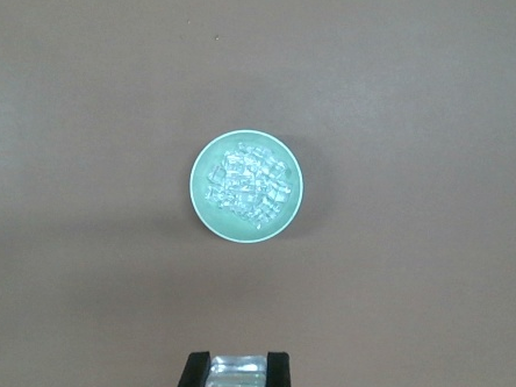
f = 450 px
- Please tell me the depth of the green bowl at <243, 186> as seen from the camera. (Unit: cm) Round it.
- 56 centimeters
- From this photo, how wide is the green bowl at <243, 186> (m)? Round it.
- 0.14 meters
